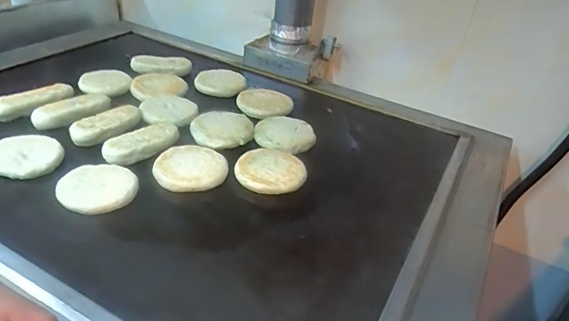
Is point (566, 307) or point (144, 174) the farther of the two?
point (566, 307)

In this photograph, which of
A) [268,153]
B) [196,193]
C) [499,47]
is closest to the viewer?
[196,193]

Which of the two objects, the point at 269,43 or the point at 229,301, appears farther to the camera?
the point at 269,43

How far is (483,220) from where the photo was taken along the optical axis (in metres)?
0.756

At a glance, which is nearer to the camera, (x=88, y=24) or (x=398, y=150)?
(x=398, y=150)

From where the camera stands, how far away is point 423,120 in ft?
3.492

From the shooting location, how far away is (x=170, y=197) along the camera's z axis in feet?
2.389

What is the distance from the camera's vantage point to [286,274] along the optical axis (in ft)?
1.976

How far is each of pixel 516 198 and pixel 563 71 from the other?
0.369 meters

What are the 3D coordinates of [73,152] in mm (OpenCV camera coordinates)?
(-387, -15, 806)

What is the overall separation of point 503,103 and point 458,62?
234 mm

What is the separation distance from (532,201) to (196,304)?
95.7 cm

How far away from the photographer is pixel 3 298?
34.5 centimetres

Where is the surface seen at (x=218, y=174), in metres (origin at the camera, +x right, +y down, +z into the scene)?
(-0.112, 0.025, 0.751)

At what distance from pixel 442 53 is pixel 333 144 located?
419 mm

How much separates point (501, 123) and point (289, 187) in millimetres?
873

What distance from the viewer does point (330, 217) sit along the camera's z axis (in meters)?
0.710

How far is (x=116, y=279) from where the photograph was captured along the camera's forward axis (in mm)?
555

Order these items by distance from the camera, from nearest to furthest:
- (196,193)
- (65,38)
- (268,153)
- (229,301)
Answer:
(229,301) → (196,193) → (268,153) → (65,38)

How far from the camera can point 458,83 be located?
122.4 centimetres

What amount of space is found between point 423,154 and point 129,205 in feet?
1.964

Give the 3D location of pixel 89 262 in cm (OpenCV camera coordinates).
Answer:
(-25.5, 13.4, 57.1)

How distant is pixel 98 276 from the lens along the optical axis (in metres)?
0.553
